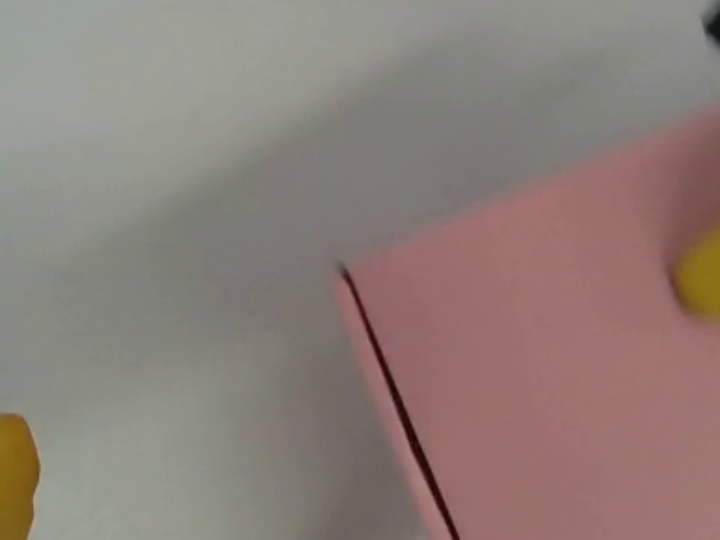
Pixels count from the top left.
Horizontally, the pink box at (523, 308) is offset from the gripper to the right.
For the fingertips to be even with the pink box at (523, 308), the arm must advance 0.07 metres.
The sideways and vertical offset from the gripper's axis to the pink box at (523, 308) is 0.03 metres to the right and 0.03 metres down.
